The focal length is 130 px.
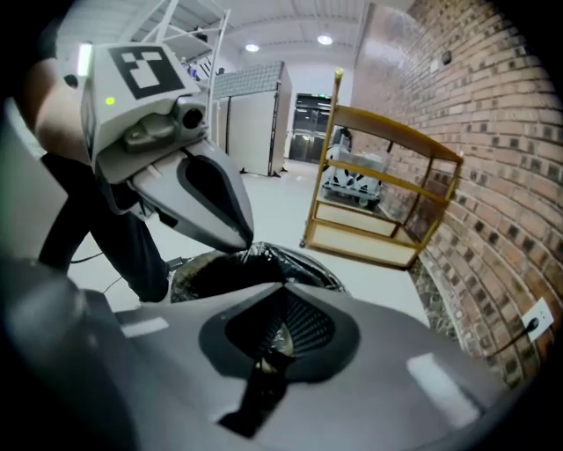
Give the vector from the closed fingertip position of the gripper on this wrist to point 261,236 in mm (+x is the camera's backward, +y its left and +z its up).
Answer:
(-657, 121, -45)

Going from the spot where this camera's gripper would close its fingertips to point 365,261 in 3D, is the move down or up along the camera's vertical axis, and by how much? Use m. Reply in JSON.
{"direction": "down", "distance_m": 0.181}

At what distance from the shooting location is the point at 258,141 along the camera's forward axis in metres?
1.89

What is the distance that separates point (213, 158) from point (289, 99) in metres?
2.77

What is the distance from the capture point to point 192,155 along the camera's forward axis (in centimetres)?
9.9

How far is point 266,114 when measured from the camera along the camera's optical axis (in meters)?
1.66

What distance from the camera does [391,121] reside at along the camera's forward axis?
341 millimetres

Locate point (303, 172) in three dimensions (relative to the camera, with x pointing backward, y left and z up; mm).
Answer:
(-2884, -458, 1072)

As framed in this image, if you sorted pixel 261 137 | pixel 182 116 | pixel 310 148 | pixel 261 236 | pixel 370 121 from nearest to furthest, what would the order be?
pixel 182 116
pixel 370 121
pixel 261 236
pixel 261 137
pixel 310 148

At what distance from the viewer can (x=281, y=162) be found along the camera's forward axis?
2488 millimetres

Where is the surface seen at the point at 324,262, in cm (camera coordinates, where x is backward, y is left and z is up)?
(-63.3, -20.3, -21.7)

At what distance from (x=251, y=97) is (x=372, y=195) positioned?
2.22 metres

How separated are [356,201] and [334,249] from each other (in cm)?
117.3

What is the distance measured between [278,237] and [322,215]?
0.34 metres

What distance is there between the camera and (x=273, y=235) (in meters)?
0.79

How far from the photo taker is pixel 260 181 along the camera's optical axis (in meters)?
1.78

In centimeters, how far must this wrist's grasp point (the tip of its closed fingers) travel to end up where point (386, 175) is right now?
58.3

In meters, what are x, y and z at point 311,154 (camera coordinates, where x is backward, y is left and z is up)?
(-4.589, -1.047, 2.416)

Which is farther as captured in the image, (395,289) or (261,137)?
(261,137)

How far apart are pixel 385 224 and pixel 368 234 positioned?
0.38m

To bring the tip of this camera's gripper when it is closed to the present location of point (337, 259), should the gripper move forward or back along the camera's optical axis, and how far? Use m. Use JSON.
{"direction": "forward", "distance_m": 0.558}

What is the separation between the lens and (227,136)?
2020 millimetres

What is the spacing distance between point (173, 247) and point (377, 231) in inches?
50.20

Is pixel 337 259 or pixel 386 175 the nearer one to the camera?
pixel 386 175

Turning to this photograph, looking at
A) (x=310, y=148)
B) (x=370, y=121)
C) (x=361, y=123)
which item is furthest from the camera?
(x=310, y=148)

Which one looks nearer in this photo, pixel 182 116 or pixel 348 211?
pixel 182 116

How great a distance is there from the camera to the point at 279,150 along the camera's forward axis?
217.5cm
